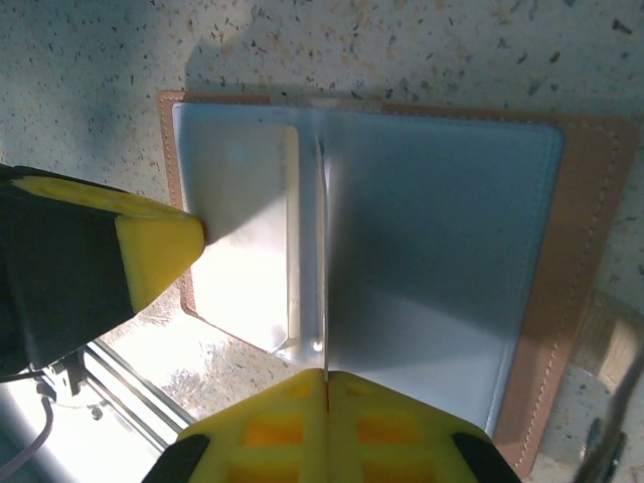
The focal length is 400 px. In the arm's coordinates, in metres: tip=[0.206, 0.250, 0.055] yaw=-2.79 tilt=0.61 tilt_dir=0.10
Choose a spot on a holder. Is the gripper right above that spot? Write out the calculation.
Holder: pixel (594, 231)
Where the gripper would land: (403, 318)
Error right in the image ≈ 0.046 m
Error up in the image ≈ 0.035 m
Image right, in the arm's axes = (cos(yaw), sin(yaw)) = (cos(-2.79), sin(-2.79)) = (-0.939, -0.344)
Image up, in the arm's axes = (-sin(yaw), cos(yaw)) = (0.344, -0.939)
Move = error right * image right + error up * image up = 0.046 * (-0.939, -0.344) + 0.035 * (0.344, -0.939) = (-0.031, -0.049) m
New position = tip + move = (0.206, 0.250) + (-0.031, -0.049) = (0.175, 0.201) m
Distance to move = sqrt((-0.031)^2 + (-0.049)^2) = 0.058 m
Lined up (within 0.02 m)? 0.058 >= 0.02, so no
